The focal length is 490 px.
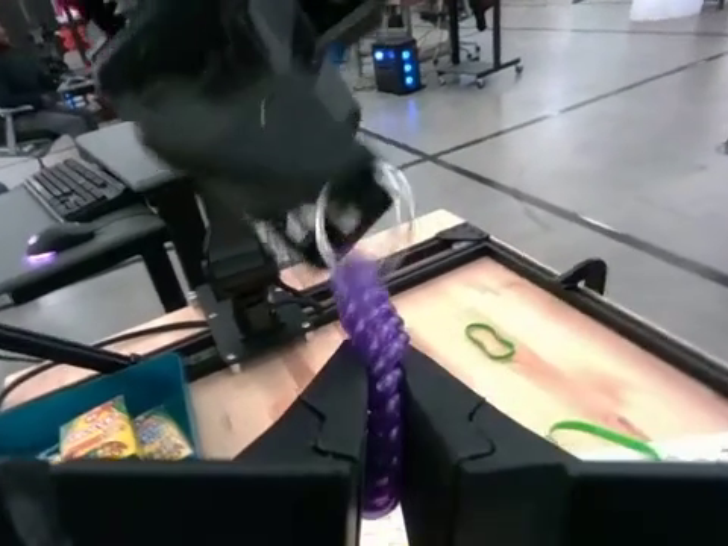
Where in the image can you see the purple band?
(373, 342)

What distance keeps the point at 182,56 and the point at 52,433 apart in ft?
1.836

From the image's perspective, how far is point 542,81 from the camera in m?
4.723

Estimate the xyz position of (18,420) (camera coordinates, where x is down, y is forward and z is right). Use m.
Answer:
(0.166, 0.525, -0.388)

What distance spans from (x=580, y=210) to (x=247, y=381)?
2.470m

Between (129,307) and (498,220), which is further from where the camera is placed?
(498,220)

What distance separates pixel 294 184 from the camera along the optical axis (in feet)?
0.413

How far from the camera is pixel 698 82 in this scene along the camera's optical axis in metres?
4.061

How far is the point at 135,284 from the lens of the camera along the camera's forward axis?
8.212 feet

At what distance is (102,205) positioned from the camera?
0.979m

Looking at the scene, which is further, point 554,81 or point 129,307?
point 554,81

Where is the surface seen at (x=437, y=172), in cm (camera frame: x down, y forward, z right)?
(-67.5, 337.1, 48.5)

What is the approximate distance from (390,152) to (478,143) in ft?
2.114

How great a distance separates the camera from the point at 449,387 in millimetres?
81

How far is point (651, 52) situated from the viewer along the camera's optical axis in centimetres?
485.1

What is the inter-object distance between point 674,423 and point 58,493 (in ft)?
1.886

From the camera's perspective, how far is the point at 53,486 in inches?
1.34

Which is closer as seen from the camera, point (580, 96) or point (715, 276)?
point (715, 276)
